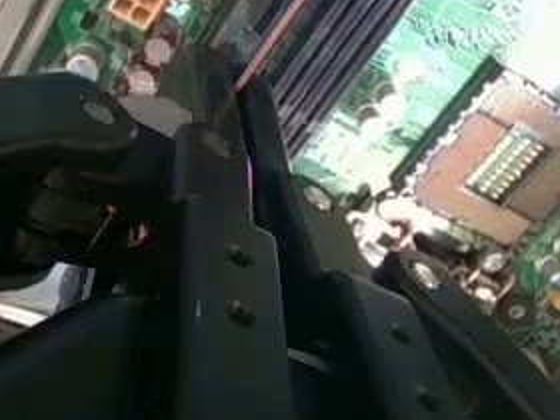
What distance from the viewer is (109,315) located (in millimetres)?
85

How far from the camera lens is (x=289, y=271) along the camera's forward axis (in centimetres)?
11.0

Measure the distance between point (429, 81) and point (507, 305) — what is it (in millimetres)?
79

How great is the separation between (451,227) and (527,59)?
0.165ft

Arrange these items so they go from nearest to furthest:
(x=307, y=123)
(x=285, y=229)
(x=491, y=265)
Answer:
(x=285, y=229) → (x=307, y=123) → (x=491, y=265)

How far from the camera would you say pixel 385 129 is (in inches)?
7.90

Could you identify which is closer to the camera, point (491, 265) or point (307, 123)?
point (307, 123)

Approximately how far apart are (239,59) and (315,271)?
0.082 metres

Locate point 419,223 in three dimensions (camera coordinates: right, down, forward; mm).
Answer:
(37, 3, 219)

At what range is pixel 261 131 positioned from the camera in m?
0.140

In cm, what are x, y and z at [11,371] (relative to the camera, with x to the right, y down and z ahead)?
(-2.5, 1.5, 7.2)

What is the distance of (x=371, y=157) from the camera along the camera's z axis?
0.206m

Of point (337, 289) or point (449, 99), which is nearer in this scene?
point (337, 289)

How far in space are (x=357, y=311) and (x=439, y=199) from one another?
0.406 feet

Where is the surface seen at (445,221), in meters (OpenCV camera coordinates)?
(0.044, 0.002, 0.220)

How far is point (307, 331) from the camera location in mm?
102

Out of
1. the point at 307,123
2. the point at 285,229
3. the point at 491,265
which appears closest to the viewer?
the point at 285,229

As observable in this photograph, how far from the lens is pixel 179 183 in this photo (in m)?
0.107

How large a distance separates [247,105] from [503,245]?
0.108 metres

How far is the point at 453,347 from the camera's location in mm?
110

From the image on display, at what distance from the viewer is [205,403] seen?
70 millimetres

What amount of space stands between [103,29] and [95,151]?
83 mm
